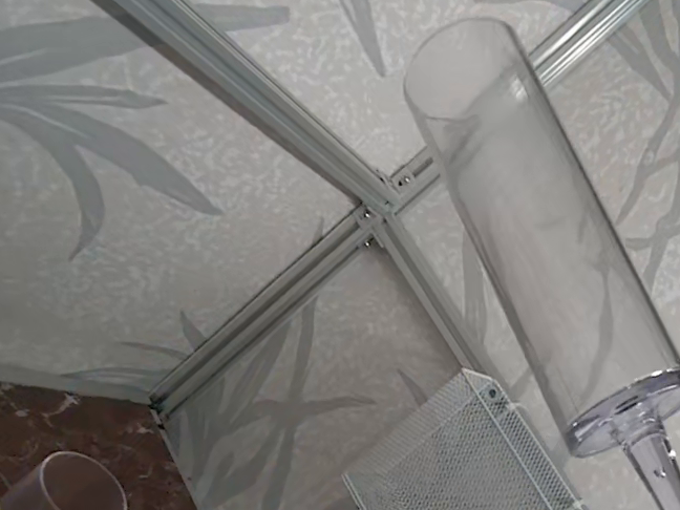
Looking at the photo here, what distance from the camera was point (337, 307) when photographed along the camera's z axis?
3.138 feet

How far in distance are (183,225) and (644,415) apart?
0.71 meters

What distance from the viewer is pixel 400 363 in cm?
89.1

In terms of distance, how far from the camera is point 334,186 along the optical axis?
0.90 metres

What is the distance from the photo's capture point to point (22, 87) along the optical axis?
0.67 meters

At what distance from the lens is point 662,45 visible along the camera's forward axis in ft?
2.72

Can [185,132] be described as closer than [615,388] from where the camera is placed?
No

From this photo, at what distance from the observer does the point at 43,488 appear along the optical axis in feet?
1.47

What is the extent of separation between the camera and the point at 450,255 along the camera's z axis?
893mm

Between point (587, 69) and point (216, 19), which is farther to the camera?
point (587, 69)

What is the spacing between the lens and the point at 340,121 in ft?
2.73

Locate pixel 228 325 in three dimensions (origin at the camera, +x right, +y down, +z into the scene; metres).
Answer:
(-0.134, 0.092, 1.002)

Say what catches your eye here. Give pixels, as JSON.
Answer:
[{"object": "wine glass", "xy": [546, 230]}]

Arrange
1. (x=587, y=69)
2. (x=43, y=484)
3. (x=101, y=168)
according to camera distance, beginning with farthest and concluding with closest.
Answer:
(x=587, y=69), (x=101, y=168), (x=43, y=484)

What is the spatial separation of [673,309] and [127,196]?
57.2cm

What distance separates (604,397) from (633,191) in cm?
68.2

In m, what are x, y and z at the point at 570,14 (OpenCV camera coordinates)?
(0.280, -0.271, 0.865)

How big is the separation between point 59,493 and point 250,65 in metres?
0.38
